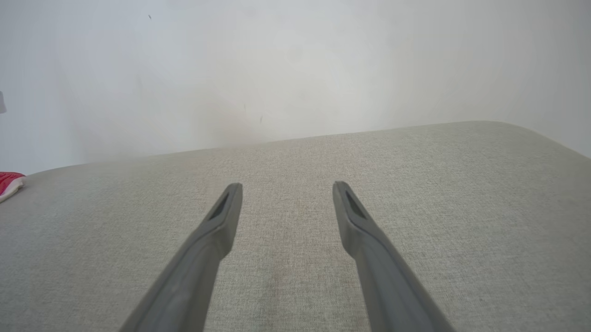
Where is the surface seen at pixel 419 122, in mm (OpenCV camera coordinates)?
(286, -141, 523)

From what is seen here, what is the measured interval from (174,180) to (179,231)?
120 millimetres

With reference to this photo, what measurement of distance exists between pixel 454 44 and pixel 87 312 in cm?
67.3

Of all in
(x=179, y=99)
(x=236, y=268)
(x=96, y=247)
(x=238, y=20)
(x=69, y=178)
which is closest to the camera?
(x=236, y=268)

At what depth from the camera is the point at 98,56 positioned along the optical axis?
0.493 meters

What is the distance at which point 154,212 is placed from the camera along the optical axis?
0.256 metres

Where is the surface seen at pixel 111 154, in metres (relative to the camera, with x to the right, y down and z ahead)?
(-0.526, -0.080, 0.619)

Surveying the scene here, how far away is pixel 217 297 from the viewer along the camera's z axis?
16.3 centimetres

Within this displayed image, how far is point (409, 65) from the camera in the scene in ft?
1.533

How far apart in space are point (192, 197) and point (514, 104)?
67.7 centimetres

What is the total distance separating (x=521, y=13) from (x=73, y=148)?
1.117 m

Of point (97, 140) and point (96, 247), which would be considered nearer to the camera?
point (96, 247)

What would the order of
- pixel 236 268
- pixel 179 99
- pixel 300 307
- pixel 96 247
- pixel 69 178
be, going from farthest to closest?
pixel 179 99
pixel 69 178
pixel 96 247
pixel 236 268
pixel 300 307

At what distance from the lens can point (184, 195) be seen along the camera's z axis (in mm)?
276

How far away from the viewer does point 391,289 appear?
6.2 cm

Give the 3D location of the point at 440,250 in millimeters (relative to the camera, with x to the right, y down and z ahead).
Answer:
(110, 52, 170)

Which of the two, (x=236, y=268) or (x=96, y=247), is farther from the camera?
(x=96, y=247)

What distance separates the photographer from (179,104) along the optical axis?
1.772ft

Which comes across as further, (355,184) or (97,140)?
(97,140)

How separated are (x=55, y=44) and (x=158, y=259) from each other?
65.6 cm

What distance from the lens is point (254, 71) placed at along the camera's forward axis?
0.494 meters

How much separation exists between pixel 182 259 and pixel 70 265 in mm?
233

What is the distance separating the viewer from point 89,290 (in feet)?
0.591
